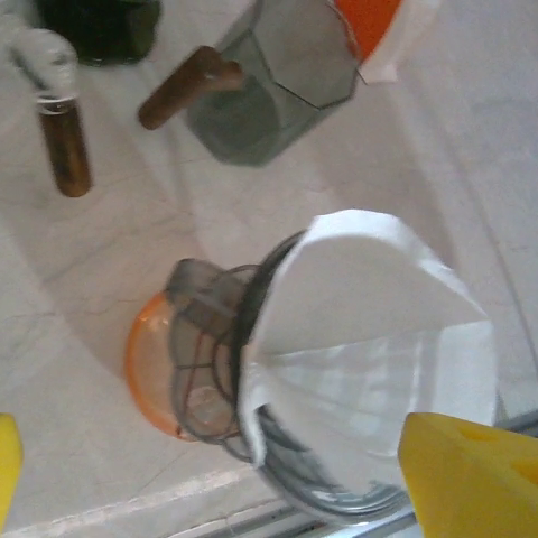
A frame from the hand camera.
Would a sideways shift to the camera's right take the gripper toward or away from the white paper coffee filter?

toward

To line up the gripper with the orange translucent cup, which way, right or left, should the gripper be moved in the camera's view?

left

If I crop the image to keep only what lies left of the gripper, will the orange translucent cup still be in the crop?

yes

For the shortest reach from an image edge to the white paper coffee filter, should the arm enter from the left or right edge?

right

